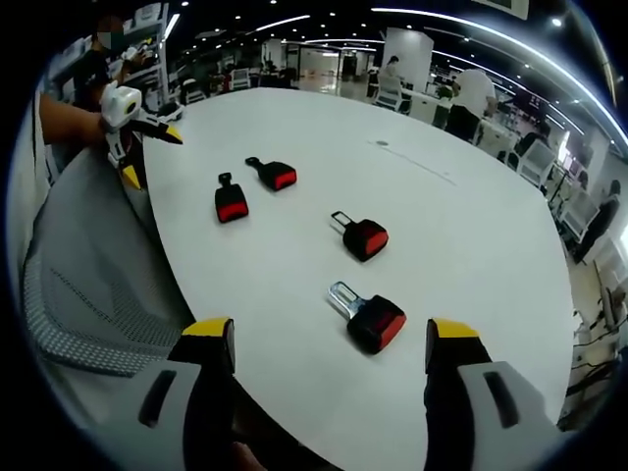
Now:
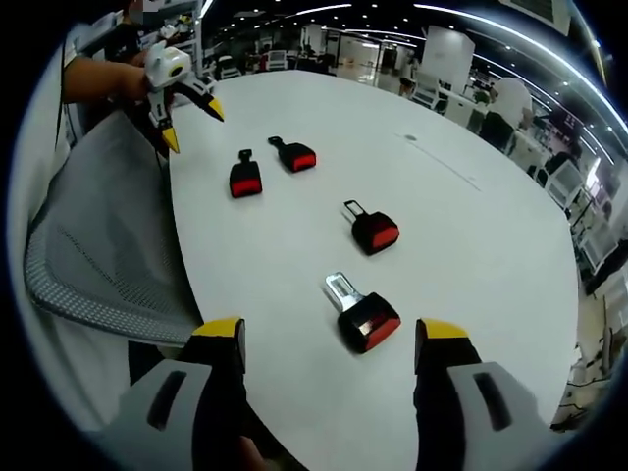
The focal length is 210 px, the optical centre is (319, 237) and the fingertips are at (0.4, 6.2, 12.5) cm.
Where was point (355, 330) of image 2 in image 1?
[365, 333]
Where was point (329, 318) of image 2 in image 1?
[338, 327]
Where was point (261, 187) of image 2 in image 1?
[247, 209]
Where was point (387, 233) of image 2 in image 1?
[377, 238]
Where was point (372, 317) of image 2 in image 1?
[379, 318]
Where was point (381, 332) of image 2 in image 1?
[390, 330]
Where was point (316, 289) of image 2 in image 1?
[320, 302]
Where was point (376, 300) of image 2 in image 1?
[380, 302]
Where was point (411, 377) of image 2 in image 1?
[422, 375]
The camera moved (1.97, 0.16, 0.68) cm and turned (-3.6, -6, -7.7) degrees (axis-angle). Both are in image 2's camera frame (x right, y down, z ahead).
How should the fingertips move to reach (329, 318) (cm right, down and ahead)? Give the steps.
Match in image 1: (338, 327)
Lens distortion: small
With the camera's turn undone = (338, 327) rotated by (3.6, 6, 7.7) degrees = (348, 316)
Disparity in x = 348 - 329 = 19 px
Pixels from centre = 348 - 319 = 29 px
Depth = (focal length * move right - pixels from centre * move ahead) / disparity = (210 * 1.97 - 29 * 0.68) / 19 = (413.7 - 19.72) / 19 = 393.98 / 19 = 20.7 cm
Right of the camera: about 1.0 cm
Down from the camera: about 8.5 cm
From the fingertips = (right, down, depth) - fingertips = (1.0, 8.5, 20.7) - (0.4, 6.2, 12.5) = (0.6, 2.3, 8.2) cm
Between the fingers? no
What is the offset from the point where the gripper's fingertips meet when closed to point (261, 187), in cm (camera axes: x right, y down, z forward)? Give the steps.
Match in image 1: (247, 209)
Lens distortion: small
With the camera's turn undone = (247, 209) rotated by (3.6, 6, 7.7) degrees = (275, 189)
Disparity in x = 275 - 261 = 14 px
Pixels from centre = 275 - 319 = -44 px
Depth = (focal length * move right - pixels from centre * move ahead) / disparity = (210 * 1.97 - (-44) * 0.68) / 14 = (413.7 - (-29.92)) / 14 = 443.62 / 14 = 31.7 cm
Right of the camera: about -9.3 cm
Down from the camera: about -7.8 cm
From the fingertips = (right, down, depth) - fingertips = (-9.3, -7.8, 31.7) - (0.4, 6.2, 12.5) = (-9.7, -14.0, 19.2) cm
Between the fingers? no
